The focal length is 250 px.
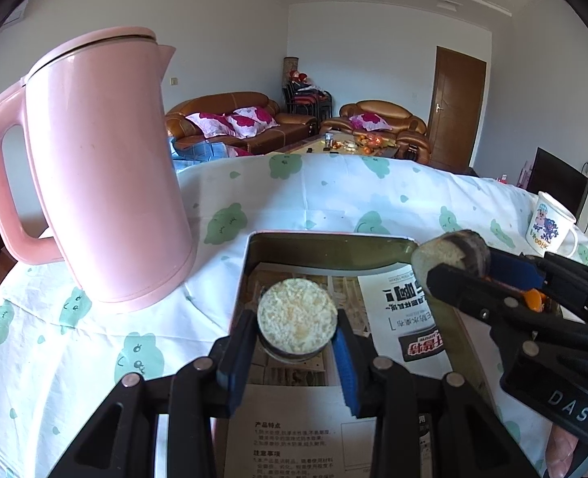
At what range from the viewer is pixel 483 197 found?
0.338m

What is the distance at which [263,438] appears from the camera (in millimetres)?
108

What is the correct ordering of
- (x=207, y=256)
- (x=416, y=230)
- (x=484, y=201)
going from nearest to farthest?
(x=207, y=256) < (x=416, y=230) < (x=484, y=201)

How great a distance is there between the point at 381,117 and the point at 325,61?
4.833 feet

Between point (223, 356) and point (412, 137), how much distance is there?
11.533 ft

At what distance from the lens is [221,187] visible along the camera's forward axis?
11.79 inches

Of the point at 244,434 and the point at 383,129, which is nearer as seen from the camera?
the point at 244,434

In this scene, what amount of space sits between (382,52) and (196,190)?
14.214ft

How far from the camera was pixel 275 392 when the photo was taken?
13.4cm

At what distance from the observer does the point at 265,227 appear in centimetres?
28.9

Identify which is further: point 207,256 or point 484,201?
point 484,201

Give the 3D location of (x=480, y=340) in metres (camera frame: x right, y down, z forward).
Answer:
(0.170, 0.089, 0.163)

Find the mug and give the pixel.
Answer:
(550, 229)

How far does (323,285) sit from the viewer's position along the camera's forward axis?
216 mm

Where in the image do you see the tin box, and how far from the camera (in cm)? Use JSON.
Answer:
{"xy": [328, 244], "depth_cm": 21.4}

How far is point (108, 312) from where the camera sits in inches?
6.92

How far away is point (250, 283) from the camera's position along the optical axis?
208mm

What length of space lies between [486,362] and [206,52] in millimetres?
3379

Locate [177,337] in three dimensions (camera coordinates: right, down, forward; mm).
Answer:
(-90, 75, 164)
